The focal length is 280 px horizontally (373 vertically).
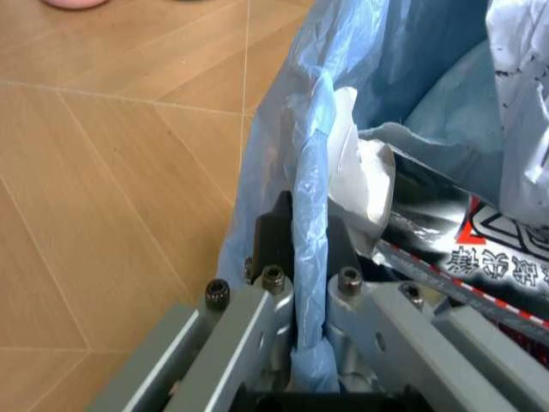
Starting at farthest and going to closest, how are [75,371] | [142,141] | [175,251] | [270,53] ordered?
[270,53], [142,141], [175,251], [75,371]

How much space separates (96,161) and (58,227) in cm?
11.5

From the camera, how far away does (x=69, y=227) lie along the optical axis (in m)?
0.47

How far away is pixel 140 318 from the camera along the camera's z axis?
0.43m

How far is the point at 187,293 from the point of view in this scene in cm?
45.6

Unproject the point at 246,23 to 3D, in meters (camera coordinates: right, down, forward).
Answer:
(-0.073, -0.393, 0.794)

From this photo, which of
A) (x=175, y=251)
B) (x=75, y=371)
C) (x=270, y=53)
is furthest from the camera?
(x=270, y=53)

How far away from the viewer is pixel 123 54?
0.66 m

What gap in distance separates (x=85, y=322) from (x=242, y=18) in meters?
0.69

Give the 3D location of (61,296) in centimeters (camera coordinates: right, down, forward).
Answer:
(-32.4, 10.3, 42.5)

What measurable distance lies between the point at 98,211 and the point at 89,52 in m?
0.34

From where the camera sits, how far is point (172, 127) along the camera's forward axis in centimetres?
59.5

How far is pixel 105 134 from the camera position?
56.3cm

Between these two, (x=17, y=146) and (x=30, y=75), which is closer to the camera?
(x=17, y=146)

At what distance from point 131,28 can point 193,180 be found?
398 millimetres

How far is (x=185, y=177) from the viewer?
550 millimetres

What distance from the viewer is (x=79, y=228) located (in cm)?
47.3

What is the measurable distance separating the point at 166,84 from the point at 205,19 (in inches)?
8.91

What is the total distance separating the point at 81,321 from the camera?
41.5cm

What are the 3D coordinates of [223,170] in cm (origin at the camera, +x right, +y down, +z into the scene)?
(-10.0, -5.7, 57.2)

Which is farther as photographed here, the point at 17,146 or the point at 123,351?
the point at 17,146

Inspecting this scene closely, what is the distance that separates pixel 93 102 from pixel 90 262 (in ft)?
0.94

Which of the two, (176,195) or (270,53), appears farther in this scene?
(270,53)
